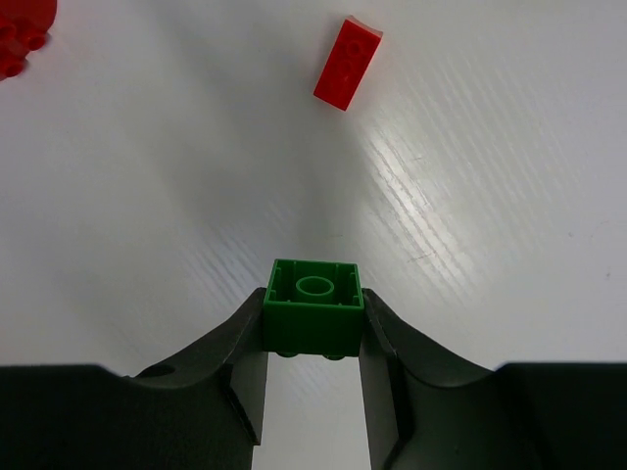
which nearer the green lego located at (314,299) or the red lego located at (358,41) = green lego
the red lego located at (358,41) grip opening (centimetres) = 1.5
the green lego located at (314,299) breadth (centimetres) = 3.1
